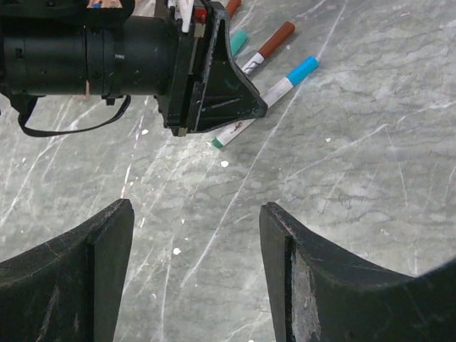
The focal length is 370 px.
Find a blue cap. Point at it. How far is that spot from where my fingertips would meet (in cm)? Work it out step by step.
Where the fingertips would meet: at (196, 211), depth ≈ 14.9 cm
Blue cap: at (304, 68), depth ≈ 33.6 cm
Forward = object depth − fingertip depth = 33.6 − 14.9 = 18.7 cm
Right of the fingertips ≈ 9.2 cm
Down from the fingertips ≈ -10.7 cm
Distance = √(forward² + right² + down²) = √(18.7² + 9.2² + (-10.7)²) = 23.4 cm
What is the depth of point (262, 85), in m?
0.361
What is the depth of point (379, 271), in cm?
8.0
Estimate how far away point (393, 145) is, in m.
0.288
